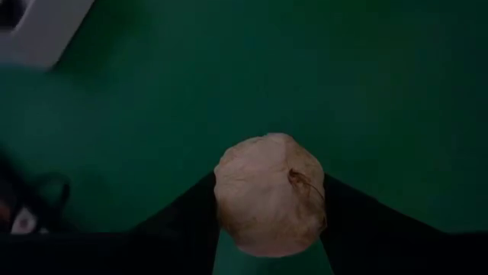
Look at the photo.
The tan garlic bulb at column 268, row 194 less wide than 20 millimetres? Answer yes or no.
no
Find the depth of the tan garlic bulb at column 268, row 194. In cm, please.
About 7.8 centimetres from the camera.
